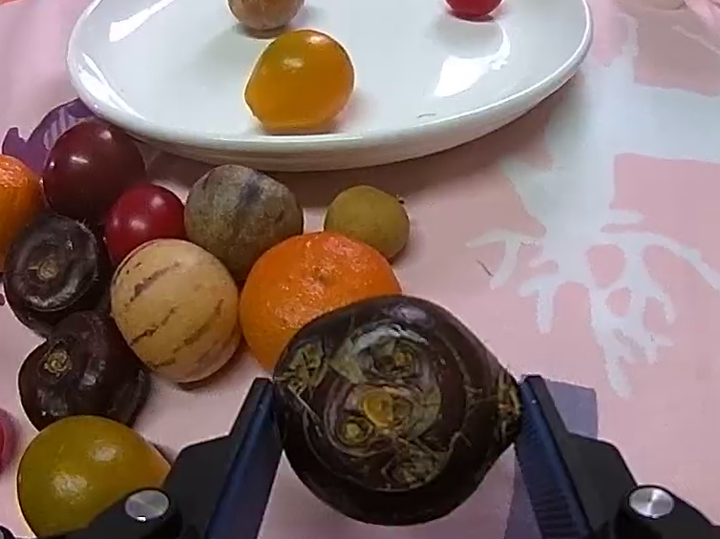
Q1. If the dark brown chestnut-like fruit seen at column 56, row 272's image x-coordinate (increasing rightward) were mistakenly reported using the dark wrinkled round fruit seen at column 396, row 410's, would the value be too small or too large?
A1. too large

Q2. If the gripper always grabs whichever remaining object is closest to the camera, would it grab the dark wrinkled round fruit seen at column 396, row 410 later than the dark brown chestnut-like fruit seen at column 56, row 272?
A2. no

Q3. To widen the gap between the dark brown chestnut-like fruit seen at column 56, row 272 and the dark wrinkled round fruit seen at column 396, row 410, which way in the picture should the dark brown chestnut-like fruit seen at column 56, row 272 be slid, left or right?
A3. left

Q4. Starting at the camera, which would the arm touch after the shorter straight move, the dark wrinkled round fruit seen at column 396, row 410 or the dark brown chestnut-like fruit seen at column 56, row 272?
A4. the dark wrinkled round fruit

